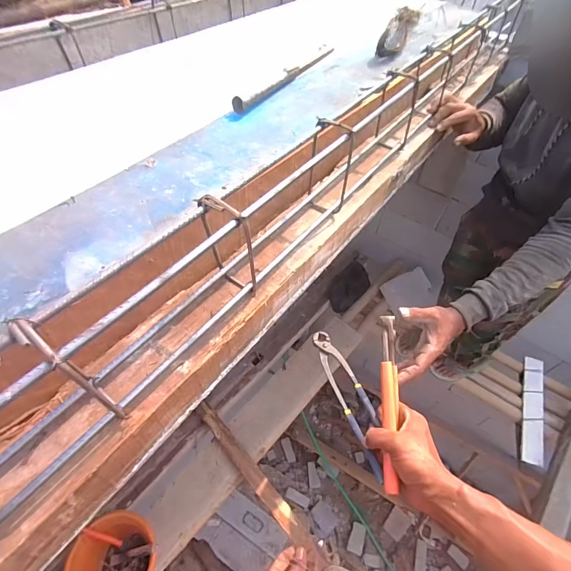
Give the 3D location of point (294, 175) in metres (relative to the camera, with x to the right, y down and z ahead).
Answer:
(0.011, -0.143, 0.461)

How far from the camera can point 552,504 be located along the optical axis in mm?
1269

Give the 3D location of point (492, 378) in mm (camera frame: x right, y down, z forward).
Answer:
(962, 432, 1670)

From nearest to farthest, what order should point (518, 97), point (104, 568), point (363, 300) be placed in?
point (518, 97) → point (104, 568) → point (363, 300)

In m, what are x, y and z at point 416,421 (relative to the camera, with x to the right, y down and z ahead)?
(0.169, 0.176, 0.466)

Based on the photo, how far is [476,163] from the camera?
4.648ft

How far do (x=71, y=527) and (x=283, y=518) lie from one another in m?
1.032

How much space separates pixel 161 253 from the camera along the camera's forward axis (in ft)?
1.520

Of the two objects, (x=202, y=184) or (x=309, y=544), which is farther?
(x=309, y=544)

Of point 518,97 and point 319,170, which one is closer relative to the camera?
point 319,170

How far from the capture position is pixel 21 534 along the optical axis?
329mm

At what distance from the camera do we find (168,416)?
0.438 m

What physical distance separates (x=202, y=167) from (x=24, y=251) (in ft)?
0.840

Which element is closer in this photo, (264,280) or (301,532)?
(264,280)

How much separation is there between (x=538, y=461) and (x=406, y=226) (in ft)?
3.866

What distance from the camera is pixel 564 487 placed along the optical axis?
4.198 ft

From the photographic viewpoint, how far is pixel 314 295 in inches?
71.17

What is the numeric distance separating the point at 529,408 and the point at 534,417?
1.70 inches

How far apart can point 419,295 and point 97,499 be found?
172.7 centimetres

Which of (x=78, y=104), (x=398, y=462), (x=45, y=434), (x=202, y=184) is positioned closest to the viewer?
(x=45, y=434)

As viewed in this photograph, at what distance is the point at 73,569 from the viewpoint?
3.474 ft

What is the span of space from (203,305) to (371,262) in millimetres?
1760

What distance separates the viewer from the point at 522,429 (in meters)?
1.542
